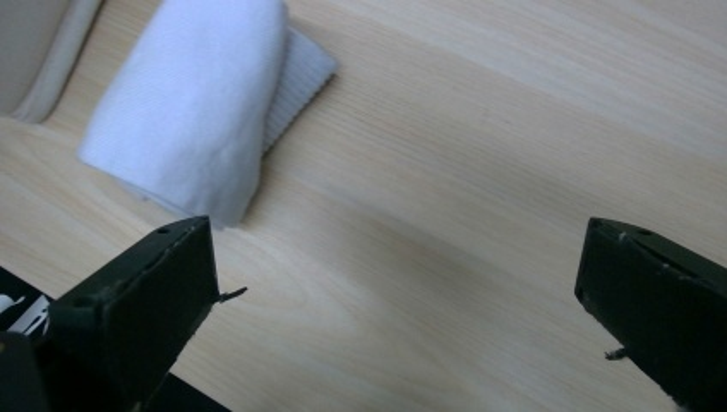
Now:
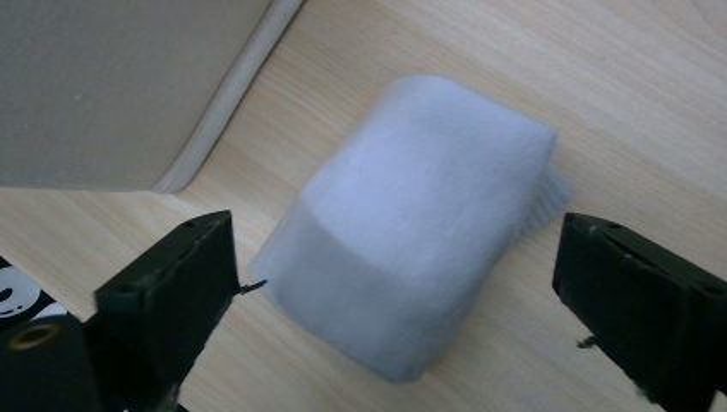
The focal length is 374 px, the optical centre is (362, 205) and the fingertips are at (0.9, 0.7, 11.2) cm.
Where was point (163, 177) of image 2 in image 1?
[20, 105]
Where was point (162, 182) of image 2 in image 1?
[19, 110]
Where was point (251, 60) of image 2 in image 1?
[87, 2]
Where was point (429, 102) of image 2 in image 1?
out of view
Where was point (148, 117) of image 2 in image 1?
out of view
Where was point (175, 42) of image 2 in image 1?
out of view
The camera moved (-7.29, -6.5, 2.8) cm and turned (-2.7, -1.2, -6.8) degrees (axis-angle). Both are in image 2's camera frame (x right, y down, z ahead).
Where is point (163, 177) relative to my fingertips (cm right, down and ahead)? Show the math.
In image 1: (20, 105)
Lens distortion: small
Corrected for the turn = (20, 105) rotated by (2.7, 1.2, 6.8) degrees = (44, 48)
Shift in y = 48 − 177 = -129 px
Pixels from centre = 48 − 205 = -157 px
Depth = (focal length × move down − pixels from centre × move ahead) / shift = (374 × (-6.5) − (-157) × 2.8) / (-129) = (-2431 − (-439.6)) / (-129) = -1991.4 / (-129) = 15.4 cm
Right of the camera = (x − centre x) × depth / focal length = (163 − 362) × 15.4 / 374 = -8.2 cm
Down from the camera = (y − centre y) × depth / focal length = (177 − 205) × 15.4 / 374 = -1.2 cm
From the fingertips = (right, down, depth) − fingertips = (-8.2, -1.2, 15.4) − (0.9, 0.7, 11.2) = (-9.1, -1.9, 4.2) cm
If I closed now, would that point be between the fingertips? no
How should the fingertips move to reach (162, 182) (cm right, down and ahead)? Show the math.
In image 1: (19, 110)
Lens distortion: small
Corrected for the turn = (19, 110) rotated by (2.7, 1.2, 6.8) degrees = (43, 53)
Shift in y = 53 − 182 = -129 px
Pixels from centre = 53 − 205 = -152 px
Depth = (focal length × move down − pixels from centre × move ahead) / shift = (374 × (-6.5) − (-152) × 2.8) / (-129) = (-2431 − (-425.6)) / (-129) = -2005.4 / (-129) = 15.5 cm
Right of the camera = (x − centre x) × depth / focal length = (162 − 362) × 15.5 / 374 = -8.3 cm
Down from the camera = (y − centre y) × depth / focal length = (182 − 205) × 15.5 / 374 = -1.0 cm
From the fingertips = (right, down, depth) − fingertips = (-8.3, -1.0, 15.5) − (0.9, 0.7, 11.2) = (-9.2, -1.7, 4.3) cm
If I closed now, would that point be between the fingertips? no
